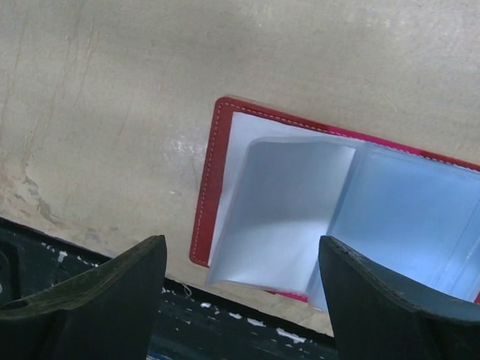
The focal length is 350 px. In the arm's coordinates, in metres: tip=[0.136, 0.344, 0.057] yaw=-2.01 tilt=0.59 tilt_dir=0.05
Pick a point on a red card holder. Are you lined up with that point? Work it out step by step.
Red card holder: pixel (228, 105)
Going straight down, the gripper lands at: (267, 211)
Offset right in the image ≈ -0.021 m
Offset up in the image ≈ 0.056 m
Image right, in the arm's axes = (cos(yaw), sin(yaw)) = (cos(-2.01), sin(-2.01)) = (-0.425, -0.905)
Image up, in the arm's axes = (-sin(yaw), cos(yaw)) = (0.905, -0.425)
Move = offset right × image right + offset up × image up = -0.021 × (-0.425, -0.905) + 0.056 × (0.905, -0.425) = (0.060, -0.005) m
Target = tip + move = (0.136, 0.344) + (0.060, -0.005) = (0.196, 0.339) m
Length of the move = √(0.060² + (-0.005)²) = 0.060 m
Lined up (within 0.02 m)? 0.060 ≥ 0.02, so no
